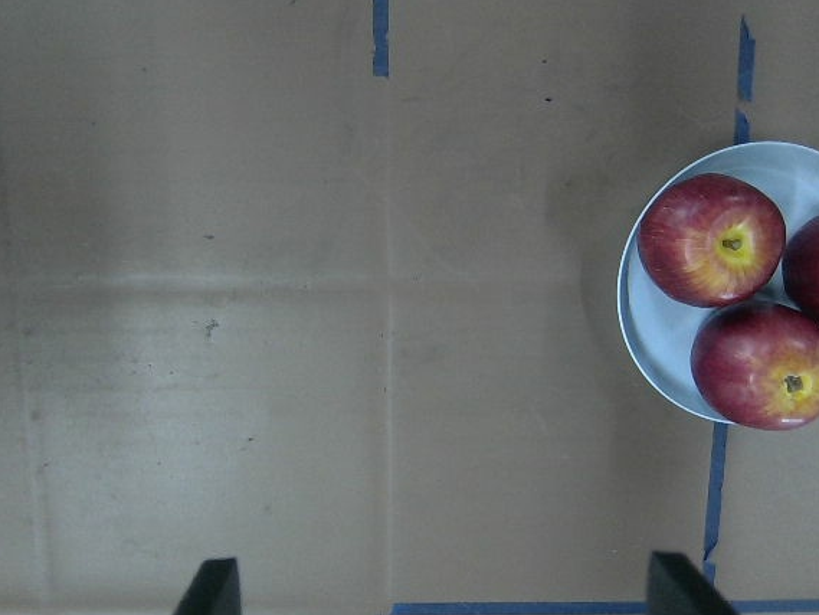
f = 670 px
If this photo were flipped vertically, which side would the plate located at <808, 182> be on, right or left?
right
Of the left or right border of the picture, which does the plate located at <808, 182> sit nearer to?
right
